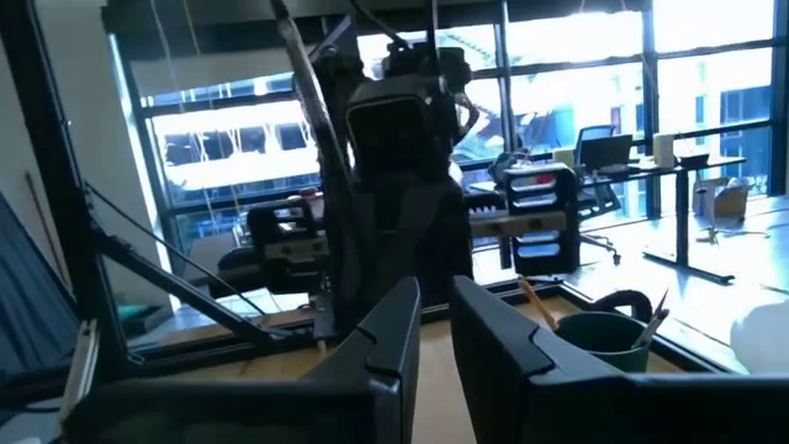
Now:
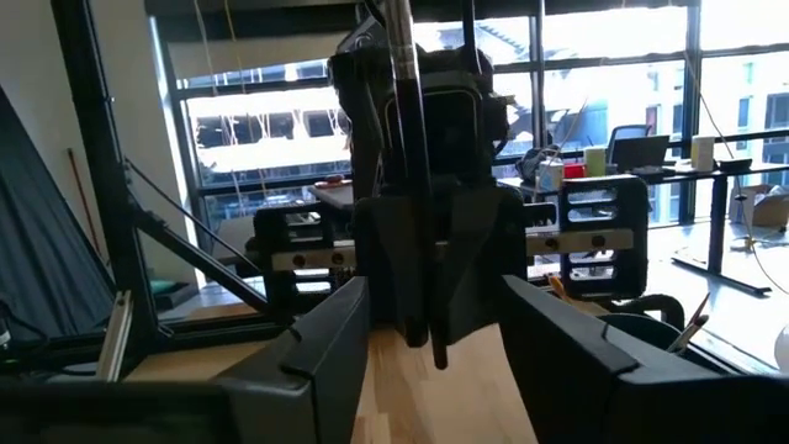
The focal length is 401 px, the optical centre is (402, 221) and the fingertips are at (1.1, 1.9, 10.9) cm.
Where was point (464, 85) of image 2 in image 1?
[412, 93]
